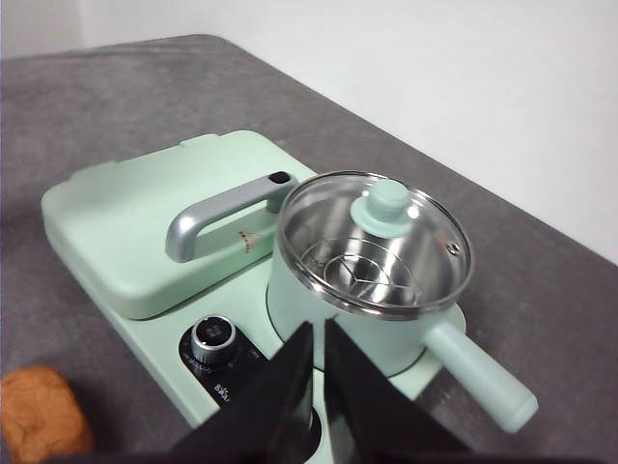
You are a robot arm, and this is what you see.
Operator: the pot at <376, 241> less than 0.5 metres from the end effector fingertips
A: Yes
B: No
Robot: A
